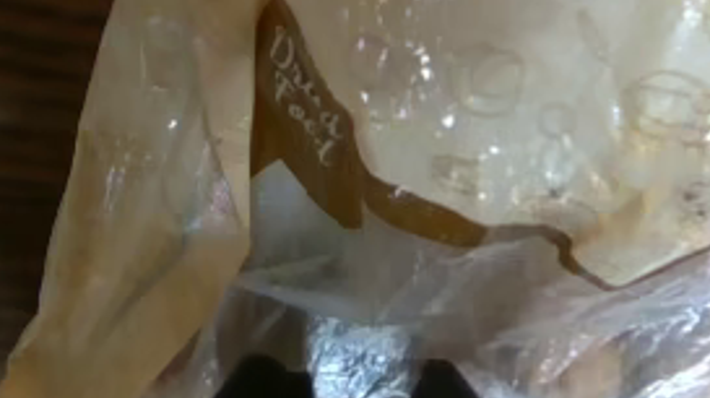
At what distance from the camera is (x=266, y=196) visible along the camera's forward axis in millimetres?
100

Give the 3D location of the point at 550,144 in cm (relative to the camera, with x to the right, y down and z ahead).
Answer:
(2.3, -0.7, 9.9)

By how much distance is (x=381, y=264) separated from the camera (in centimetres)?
10.5

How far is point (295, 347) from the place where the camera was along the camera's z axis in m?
0.107

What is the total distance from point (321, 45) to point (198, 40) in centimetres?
1.4

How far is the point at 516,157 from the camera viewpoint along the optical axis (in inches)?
3.92

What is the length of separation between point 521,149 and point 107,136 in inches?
1.90

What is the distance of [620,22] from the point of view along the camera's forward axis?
0.093 m

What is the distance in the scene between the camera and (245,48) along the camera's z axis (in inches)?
3.68

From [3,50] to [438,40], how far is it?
4.9cm

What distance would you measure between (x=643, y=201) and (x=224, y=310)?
5.3 cm

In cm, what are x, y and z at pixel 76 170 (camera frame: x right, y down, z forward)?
(-3.3, -0.4, 10.1)

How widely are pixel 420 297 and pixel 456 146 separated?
2.0cm

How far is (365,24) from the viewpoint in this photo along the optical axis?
0.302 feet

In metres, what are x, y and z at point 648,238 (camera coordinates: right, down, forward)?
(0.036, 0.005, 0.106)

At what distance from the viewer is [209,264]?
102 mm

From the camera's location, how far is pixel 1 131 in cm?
9.9

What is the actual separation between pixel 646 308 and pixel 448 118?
0.038 meters
